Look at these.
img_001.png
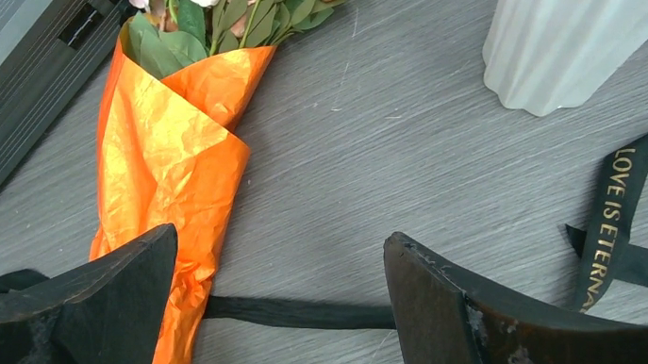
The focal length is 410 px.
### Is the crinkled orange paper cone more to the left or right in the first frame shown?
left

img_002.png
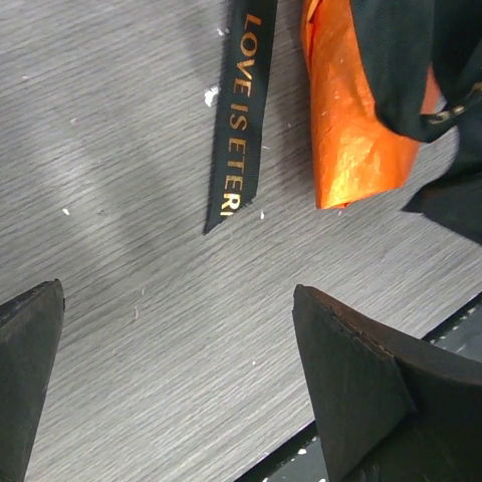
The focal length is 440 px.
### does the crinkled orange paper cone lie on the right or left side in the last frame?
right

